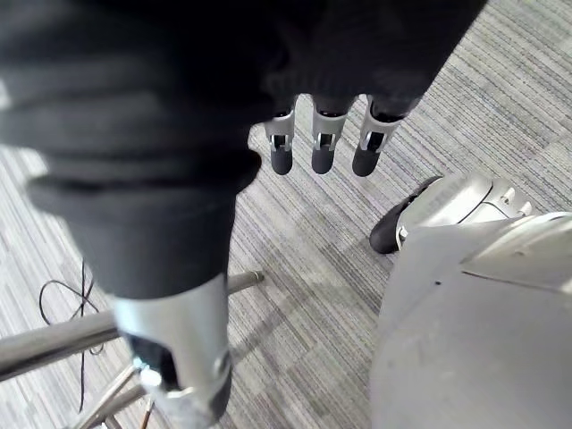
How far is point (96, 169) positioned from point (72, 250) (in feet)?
2.926

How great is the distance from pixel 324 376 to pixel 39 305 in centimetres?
84.9

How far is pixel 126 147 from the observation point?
66 mm

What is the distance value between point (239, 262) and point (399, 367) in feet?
1.680

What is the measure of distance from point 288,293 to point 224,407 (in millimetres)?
459

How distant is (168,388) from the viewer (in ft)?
0.436

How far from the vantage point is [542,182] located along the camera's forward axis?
48.2cm

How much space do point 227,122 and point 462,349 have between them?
0.566 feet

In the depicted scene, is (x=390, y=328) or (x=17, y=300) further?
(x=17, y=300)

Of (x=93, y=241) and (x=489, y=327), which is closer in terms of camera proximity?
(x=93, y=241)

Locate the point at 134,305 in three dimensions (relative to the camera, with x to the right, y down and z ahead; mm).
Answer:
(-54, 30, 100)

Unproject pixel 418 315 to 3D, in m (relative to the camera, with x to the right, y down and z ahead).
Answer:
(0.106, 0.068, 0.204)

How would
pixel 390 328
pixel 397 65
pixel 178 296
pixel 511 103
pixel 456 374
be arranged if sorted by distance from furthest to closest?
pixel 511 103 → pixel 390 328 → pixel 456 374 → pixel 178 296 → pixel 397 65

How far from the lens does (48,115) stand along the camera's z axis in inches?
2.41

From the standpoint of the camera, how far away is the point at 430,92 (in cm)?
54.8

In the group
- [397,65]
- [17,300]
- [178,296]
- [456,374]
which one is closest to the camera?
[397,65]

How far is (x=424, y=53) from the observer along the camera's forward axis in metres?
0.067

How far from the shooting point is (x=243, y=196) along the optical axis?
26.25 inches

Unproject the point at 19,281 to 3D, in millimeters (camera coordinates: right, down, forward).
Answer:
(-808, 177, 830)

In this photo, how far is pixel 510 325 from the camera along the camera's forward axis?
0.140 meters

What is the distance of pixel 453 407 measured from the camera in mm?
134

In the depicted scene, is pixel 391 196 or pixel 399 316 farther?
pixel 391 196

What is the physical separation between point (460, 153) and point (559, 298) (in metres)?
0.485
